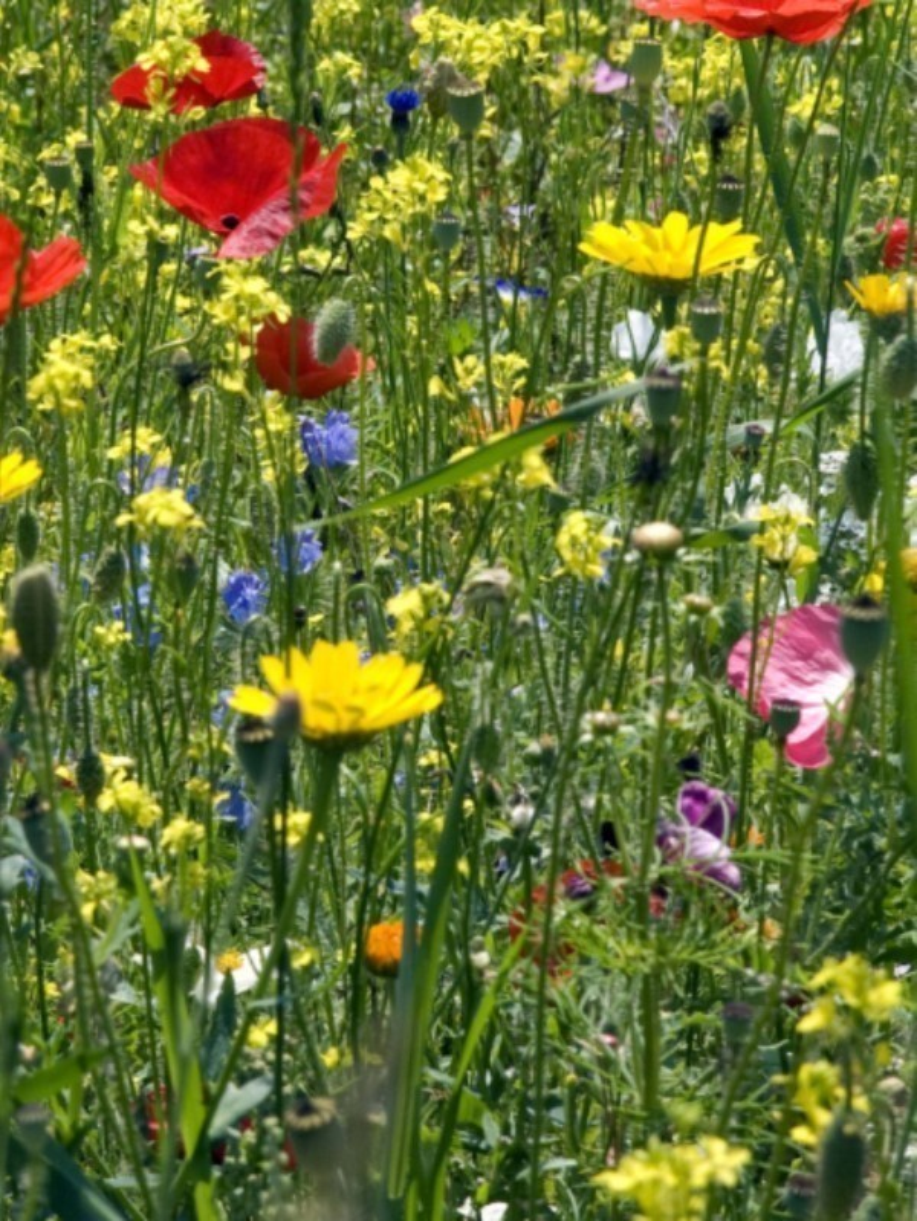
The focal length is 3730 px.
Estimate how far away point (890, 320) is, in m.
1.081
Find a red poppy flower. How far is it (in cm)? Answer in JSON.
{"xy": [243, 182], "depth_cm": 121.4}
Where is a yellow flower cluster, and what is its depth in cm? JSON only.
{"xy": [479, 40], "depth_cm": 127.9}
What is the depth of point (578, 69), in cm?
139.9
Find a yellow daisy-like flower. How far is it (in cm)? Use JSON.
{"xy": [340, 693], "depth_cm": 82.2}
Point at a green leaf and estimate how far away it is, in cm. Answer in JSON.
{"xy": [489, 454], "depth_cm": 89.7}
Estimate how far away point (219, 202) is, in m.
1.200
